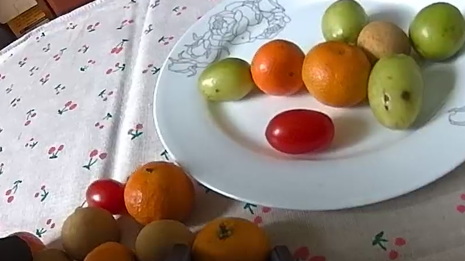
1. Is the cherry tomato @ (299, 130) too broad to fit between fingers with a 0.05 m opening?
Options: Yes | No
No
2. On the image's horizontal axis, does the cherry tomato @ (299, 130) fall left or right of the white plate @ (370, 164)?
Options: left | right
left
3. Would a person carrying the cherry tomato @ (299, 130) over to the green fruit @ (395, 80) have to move it toward the right or the left side of the photo?
Options: left | right
right
4. The cherry tomato @ (299, 130) doesn't move. Which direction in the frame, up or down, does the green fruit @ (395, 80) have to travel to reach it?
Options: down | up
down
5. Tell me whether the green fruit @ (395, 80) needs to go down or up in the image to reach the white plate @ (370, 164).
Options: down | up
down
